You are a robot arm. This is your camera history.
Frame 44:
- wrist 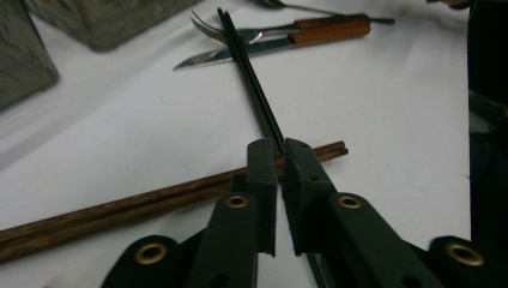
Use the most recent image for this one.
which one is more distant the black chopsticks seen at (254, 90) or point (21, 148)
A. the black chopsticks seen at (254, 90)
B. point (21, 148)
A

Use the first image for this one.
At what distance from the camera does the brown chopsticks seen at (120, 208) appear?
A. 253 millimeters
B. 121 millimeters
B

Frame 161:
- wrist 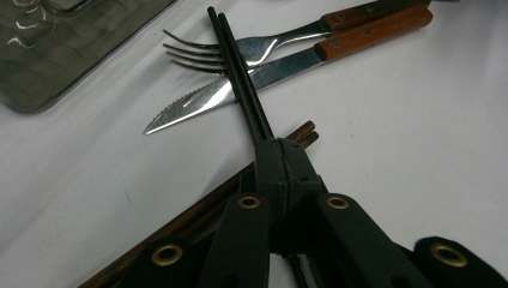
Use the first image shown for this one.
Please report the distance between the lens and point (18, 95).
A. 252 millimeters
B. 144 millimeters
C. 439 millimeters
B

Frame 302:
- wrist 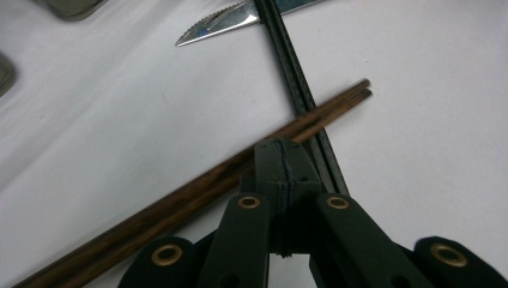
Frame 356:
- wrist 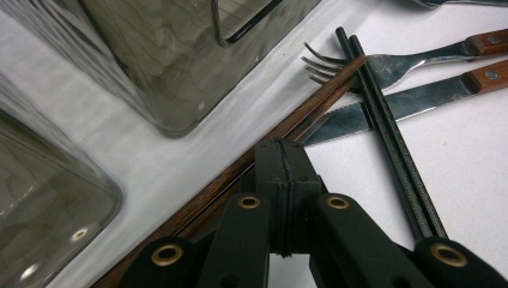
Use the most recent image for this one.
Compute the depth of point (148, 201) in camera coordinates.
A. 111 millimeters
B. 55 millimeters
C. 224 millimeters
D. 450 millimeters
A

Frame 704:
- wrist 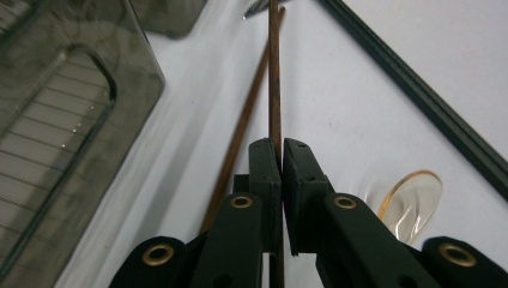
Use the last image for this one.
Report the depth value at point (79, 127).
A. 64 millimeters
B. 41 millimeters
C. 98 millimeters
C

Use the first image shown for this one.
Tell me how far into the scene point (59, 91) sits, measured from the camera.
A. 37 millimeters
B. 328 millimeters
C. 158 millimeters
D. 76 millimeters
C

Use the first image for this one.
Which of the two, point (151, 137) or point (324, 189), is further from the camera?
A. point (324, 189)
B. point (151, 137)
B

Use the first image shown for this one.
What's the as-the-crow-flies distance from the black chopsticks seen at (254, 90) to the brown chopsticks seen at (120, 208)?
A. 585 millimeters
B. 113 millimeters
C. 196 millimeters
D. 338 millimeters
B

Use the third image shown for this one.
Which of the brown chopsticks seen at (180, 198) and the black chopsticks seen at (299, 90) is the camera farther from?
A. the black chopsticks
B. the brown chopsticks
A

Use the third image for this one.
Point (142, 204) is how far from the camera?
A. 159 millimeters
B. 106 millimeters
B

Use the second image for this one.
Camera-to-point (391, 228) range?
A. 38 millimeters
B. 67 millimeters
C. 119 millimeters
C

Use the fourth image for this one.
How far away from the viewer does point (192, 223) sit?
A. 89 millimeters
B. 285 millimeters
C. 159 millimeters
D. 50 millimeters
A

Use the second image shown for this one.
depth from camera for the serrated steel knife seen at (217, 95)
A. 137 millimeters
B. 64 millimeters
A

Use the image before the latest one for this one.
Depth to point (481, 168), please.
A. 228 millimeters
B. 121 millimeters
B

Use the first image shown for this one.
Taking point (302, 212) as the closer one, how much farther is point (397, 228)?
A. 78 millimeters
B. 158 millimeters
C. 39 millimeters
A

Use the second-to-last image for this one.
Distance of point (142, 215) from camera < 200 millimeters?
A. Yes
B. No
A

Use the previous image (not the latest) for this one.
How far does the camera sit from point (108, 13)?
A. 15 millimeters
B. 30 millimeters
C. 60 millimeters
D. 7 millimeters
C

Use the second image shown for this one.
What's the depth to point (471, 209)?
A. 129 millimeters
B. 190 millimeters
A

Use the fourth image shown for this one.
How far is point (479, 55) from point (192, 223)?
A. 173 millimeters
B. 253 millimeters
A

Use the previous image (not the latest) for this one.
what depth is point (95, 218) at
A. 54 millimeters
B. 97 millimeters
B

